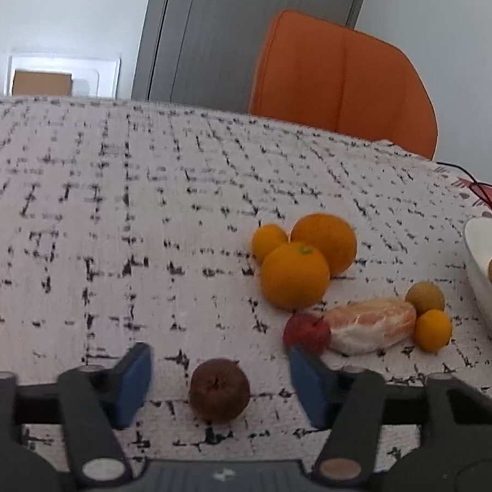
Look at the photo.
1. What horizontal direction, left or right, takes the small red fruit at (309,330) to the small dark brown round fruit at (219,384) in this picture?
Left.
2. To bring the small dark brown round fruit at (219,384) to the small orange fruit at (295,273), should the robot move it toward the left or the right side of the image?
Right.
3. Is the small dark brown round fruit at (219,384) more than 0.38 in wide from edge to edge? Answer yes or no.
Yes.
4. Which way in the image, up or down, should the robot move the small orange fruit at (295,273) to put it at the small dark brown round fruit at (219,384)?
Down.
